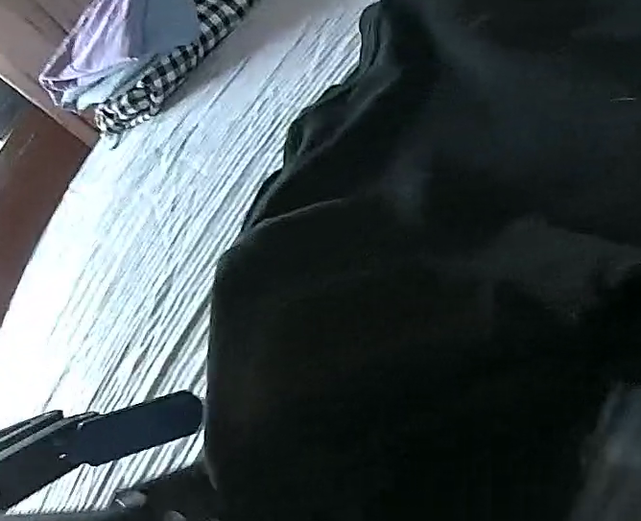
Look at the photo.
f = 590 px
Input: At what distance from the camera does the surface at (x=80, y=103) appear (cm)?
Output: 66.1 cm
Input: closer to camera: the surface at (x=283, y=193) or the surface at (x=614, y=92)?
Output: the surface at (x=614, y=92)
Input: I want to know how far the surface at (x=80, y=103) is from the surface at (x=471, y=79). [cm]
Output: 55.3 cm
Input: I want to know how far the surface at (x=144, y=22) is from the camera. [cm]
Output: 53.0 cm
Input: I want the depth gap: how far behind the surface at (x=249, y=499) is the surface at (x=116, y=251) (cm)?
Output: 30.9 cm
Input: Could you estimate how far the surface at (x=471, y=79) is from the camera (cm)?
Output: 25.3 cm
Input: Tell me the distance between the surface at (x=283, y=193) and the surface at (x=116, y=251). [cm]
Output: 24.9 cm
